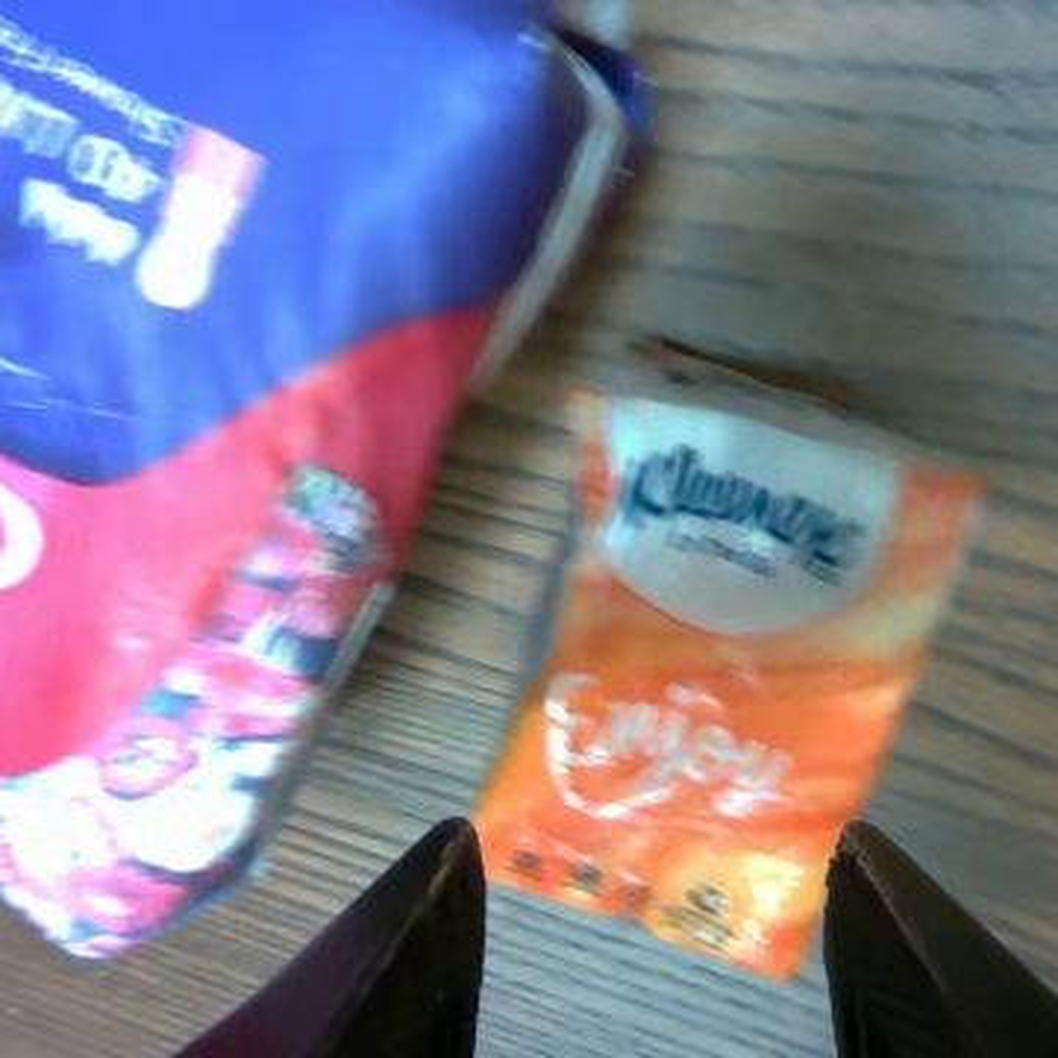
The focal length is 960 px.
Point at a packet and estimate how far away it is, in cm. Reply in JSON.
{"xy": [780, 524], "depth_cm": 11.0}
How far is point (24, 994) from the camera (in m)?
0.20
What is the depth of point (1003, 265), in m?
0.13
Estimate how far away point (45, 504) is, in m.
0.10
